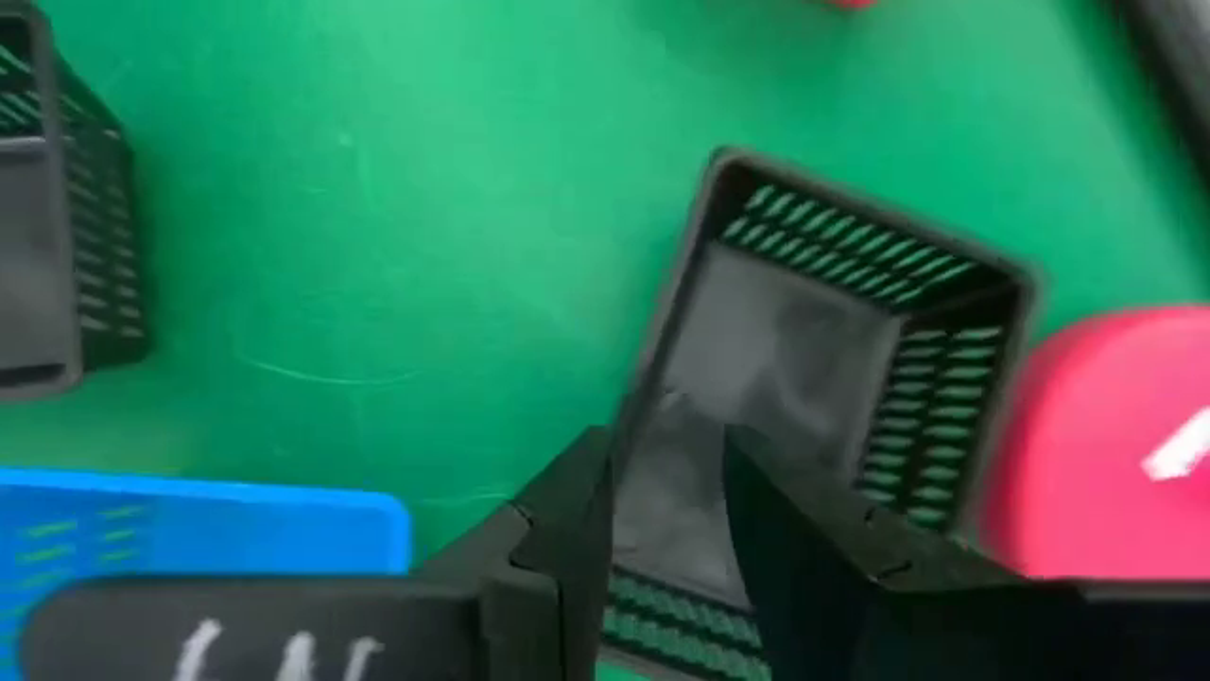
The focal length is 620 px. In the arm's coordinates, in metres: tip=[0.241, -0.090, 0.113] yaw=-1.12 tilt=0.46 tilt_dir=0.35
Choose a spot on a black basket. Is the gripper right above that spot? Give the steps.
Black basket: at (842, 320)
Spot straight below the gripper: (623, 428)
Offset right in the picture: about 0.083 m
Offset up in the picture: about 0.040 m
Picture right, in the arm's axes = (cos(yaw), sin(yaw)) = (cos(-1.12), sin(-1.12)) = (0.436, -0.900)
Picture up, in the arm's axes = (-sin(yaw), cos(yaw)) = (0.900, 0.436)
Move = offset right * picture right + offset up * picture up = 0.083 * (0.436, -0.900) + 0.040 * (0.900, 0.436) = (0.072, -0.057) m
Target = tip + move = (0.241, -0.090) + (0.072, -0.057) = (0.313, -0.147) m
Distance to move = sqrt(0.072^2 + (-0.057)^2) = 0.092 m
Lined up (within 0.02 m)? 0.092 >= 0.02, so no
